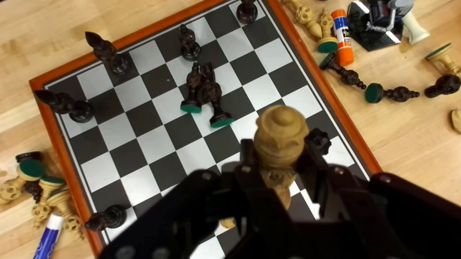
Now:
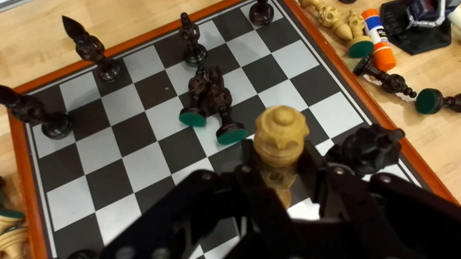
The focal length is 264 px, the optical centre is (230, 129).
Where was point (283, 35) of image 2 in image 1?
[265, 33]
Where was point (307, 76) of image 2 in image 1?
[282, 71]
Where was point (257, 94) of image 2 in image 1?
[241, 86]
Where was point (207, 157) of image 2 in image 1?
[203, 137]
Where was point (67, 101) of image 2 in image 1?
[85, 90]
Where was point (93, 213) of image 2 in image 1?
[119, 179]
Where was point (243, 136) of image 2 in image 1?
[230, 122]
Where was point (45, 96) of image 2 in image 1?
[66, 86]
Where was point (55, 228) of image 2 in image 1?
[91, 190]
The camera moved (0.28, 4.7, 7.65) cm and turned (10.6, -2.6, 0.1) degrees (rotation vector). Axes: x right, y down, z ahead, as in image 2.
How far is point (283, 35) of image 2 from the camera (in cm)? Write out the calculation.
Same point in image 1: (265, 33)
Lens distortion: small
Without the rotation = (265, 33) rotated by (-10.6, 2.6, -0.1) degrees = (275, 85)
Shift in y = 85 − 35 = 50 px
Pixels from centre = 85 − 129 = -44 px
Depth = (focal length × move down − pixels from centre × move ahead) ÷ shift = (264 × 4.7 − (-44) × 7.65) ÷ 50 = (1240.8 − (-336.6)) ÷ 50 = 1577.4 ÷ 50 = 31.5 cm
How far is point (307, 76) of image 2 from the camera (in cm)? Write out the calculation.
Same point in image 1: (282, 71)
Lens distortion: small
Without the rotation = (282, 71) rotated by (-10.6, 2.6, -0.1) degrees = (293, 120)
Shift in y = 120 − 76 = 44 px
Pixels from centre = 120 − 129 = -9 px
Depth = (focal length × move down − pixels from centre × move ahead) ÷ shift = (264 × 4.7 − (-9) × 7.65) ÷ 44 = (1240.8 − (-68.85)) ÷ 44 = 1309.65 ÷ 44 = 29.8 cm
